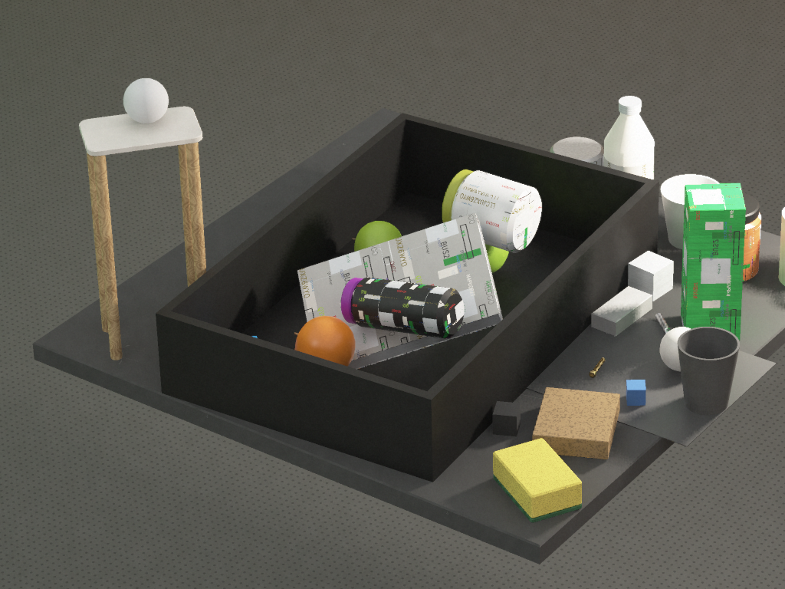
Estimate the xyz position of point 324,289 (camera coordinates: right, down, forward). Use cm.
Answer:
(-8.8, -0.6, 389.3)

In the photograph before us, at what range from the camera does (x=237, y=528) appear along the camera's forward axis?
5.040 meters

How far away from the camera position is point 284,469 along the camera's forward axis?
5.183 meters

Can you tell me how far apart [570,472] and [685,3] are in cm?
322.5

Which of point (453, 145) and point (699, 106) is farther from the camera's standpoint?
point (699, 106)

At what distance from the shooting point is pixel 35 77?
6.446 m

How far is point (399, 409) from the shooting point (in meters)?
3.623

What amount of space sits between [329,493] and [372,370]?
4.223 ft

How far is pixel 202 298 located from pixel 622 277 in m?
0.572

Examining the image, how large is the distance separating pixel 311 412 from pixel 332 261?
0.929 ft

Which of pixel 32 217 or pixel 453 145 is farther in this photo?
pixel 32 217

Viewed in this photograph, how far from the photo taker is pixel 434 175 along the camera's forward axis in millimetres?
4205

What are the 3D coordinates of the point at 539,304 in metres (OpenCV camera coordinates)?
(0.185, 0.012, 3.787)

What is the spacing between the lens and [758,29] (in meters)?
6.556

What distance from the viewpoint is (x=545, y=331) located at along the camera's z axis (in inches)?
150.59

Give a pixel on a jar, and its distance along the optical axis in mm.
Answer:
(402, 307), 3757 mm

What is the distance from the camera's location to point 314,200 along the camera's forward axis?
158.24 inches

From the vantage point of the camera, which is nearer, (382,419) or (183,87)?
(382,419)
